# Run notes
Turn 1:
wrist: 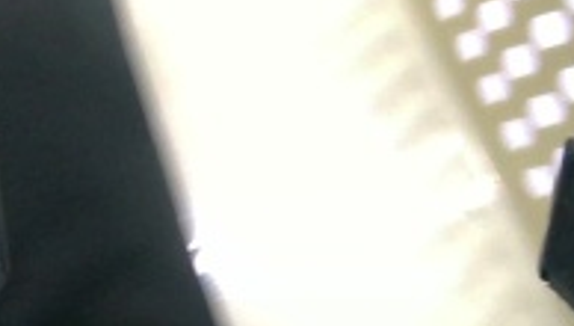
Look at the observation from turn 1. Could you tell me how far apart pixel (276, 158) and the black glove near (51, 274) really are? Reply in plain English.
The distance from pixel (276, 158) to the black glove near (51, 274) is 0.076 meters.
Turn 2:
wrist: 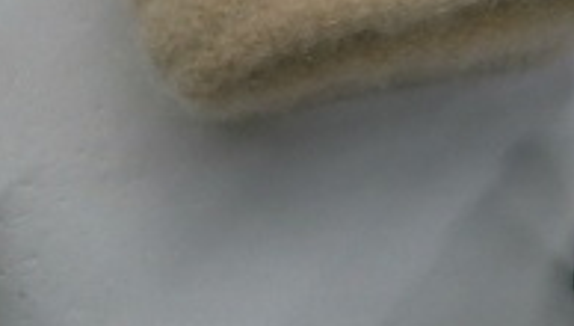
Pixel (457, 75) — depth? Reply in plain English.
Pixel (457, 75) has a depth from the camera of 0.117 meters.
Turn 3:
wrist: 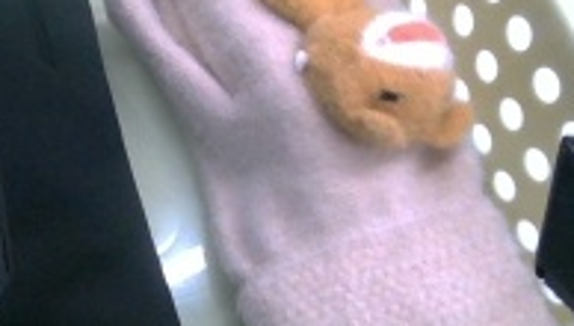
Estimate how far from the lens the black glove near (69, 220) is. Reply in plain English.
The range from the camera to the black glove near (69, 220) is 0.166 meters.
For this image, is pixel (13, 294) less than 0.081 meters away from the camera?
No.
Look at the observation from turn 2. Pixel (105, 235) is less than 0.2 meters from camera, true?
Yes.
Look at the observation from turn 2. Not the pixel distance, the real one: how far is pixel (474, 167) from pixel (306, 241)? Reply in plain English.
distance from pixel (474, 167) to pixel (306, 241) is roughly 0.031 meters
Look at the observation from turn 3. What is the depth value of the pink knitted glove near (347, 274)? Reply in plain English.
The pink knitted glove near (347, 274) is at a depth of 0.164 meters.
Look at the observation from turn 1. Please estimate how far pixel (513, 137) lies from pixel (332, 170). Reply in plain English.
A straight line from pixel (513, 137) to pixel (332, 170) would be 0.052 meters long.
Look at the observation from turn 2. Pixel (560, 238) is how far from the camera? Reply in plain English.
Pixel (560, 238) is at a depth of 0.105 meters.
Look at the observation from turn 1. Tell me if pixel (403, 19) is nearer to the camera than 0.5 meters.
Yes.
